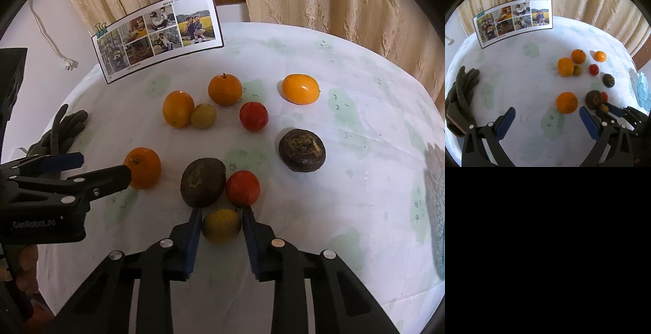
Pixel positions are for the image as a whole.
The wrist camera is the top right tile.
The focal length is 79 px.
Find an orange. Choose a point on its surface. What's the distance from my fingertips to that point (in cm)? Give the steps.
Where the fingertips would meet: pixel (547, 105), depth: about 13.1 cm
Orange: pixel (566, 102), depth: about 12.1 cm
Forward = object depth - fingertip depth = 12.1 - 13.1 = -1.0 cm
Right of the fingertips: about 3.2 cm
Down from the fingertips: about -0.6 cm
Total distance = sqrt(forward^2 + right^2 + down^2) = sqrt((-1.0)^2 + 3.2^2 + (-0.6)^2) = 3.4 cm
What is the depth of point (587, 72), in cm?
18.7
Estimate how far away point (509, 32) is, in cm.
21.1
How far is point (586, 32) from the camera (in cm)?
28.0
